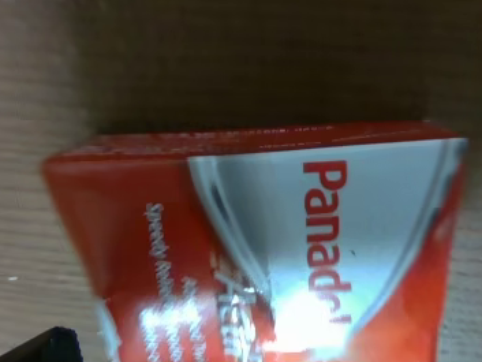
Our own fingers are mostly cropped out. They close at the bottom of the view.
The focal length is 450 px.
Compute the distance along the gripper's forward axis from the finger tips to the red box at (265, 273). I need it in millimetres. The gripper's remaining advance to be level with the red box at (265, 273) is 6 mm.
